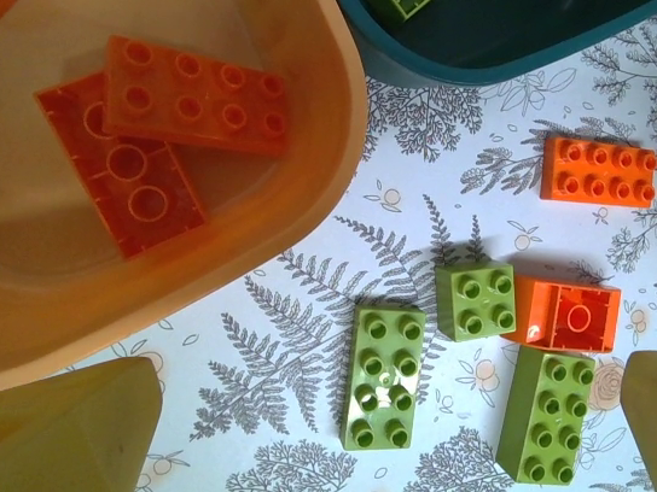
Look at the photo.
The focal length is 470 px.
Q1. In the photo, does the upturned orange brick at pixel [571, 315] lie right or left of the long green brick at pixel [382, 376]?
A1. right

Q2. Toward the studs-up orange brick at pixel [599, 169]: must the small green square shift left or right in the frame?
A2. right

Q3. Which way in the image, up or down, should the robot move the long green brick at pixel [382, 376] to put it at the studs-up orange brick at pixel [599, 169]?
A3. up

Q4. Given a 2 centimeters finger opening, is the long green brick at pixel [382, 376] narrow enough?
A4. No.

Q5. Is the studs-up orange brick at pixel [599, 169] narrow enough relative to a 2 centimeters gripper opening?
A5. No.

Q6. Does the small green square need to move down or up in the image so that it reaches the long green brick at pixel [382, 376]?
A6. down

